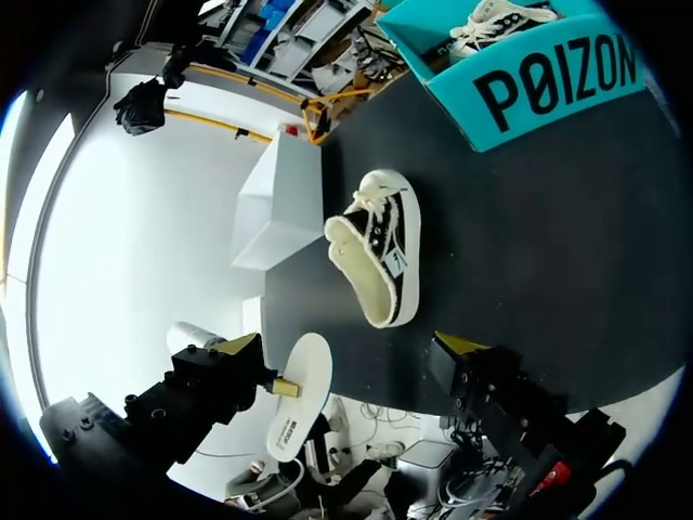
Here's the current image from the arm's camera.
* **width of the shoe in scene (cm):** 14
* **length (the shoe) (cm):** 24
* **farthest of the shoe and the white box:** white box
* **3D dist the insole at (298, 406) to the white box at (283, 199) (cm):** 42
